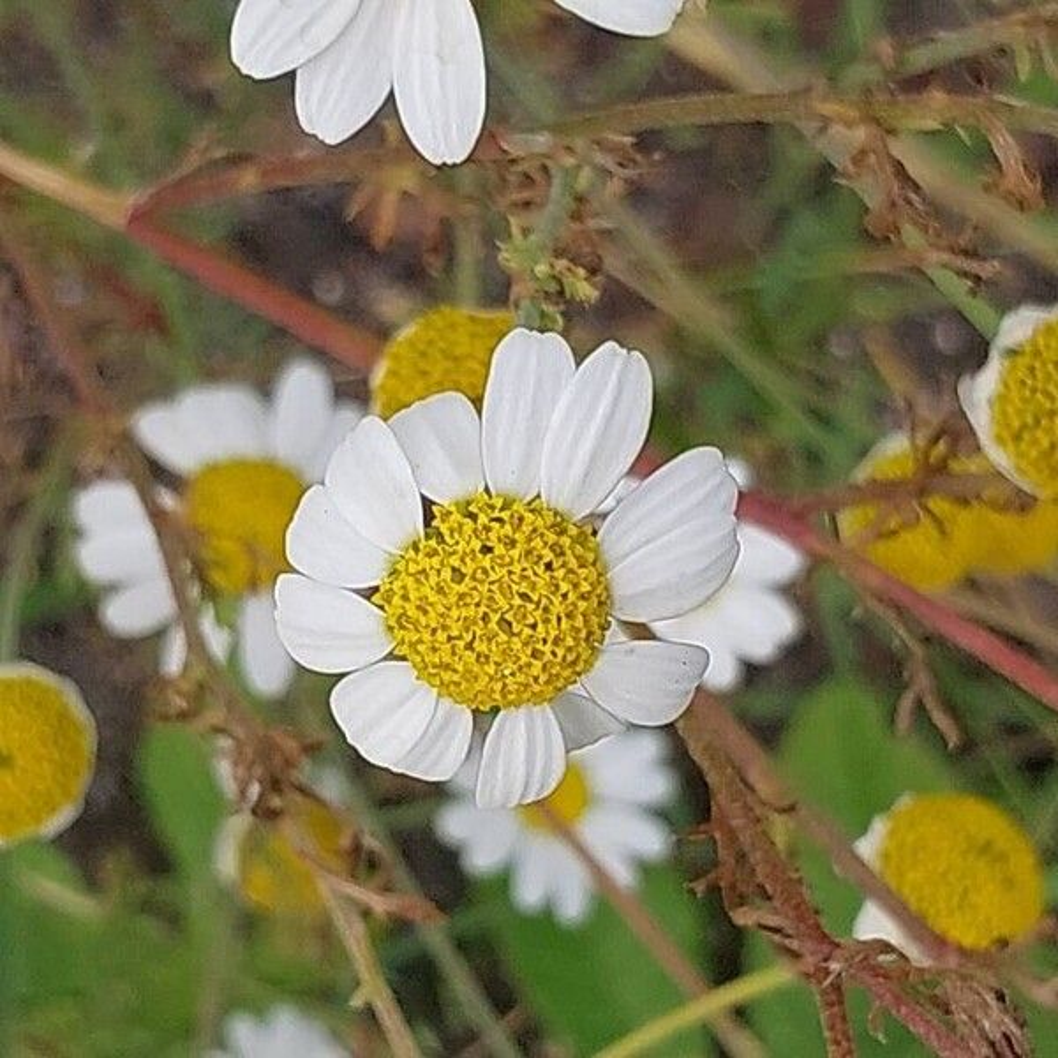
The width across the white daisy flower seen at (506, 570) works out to 1.8 centimetres.
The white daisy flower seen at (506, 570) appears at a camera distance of 11.7 centimetres.
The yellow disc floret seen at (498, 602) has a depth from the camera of 11.7 centimetres.
